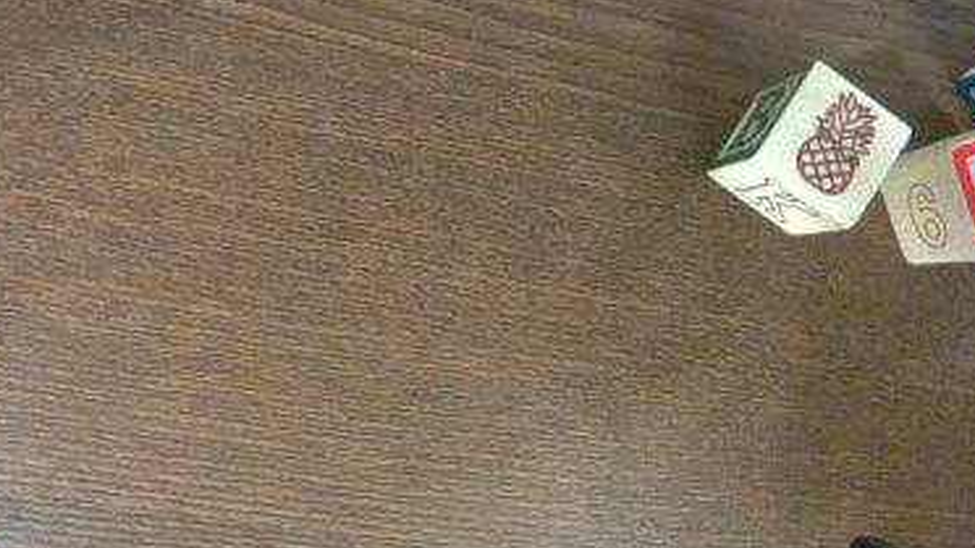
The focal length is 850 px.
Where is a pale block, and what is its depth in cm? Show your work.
Location: (813, 145)
Edges: (765, 217), (857, 89)
Size in the image = √((857 - 765)² + (217 - 89)²) = 158 px
Real size ≈ 3.9 cm
Distance = focal length · real size / size in the image = 850 · 3.9 / 158 = 21.0 cm
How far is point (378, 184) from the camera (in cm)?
22.6
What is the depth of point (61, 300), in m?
0.217
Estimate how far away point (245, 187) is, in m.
0.223
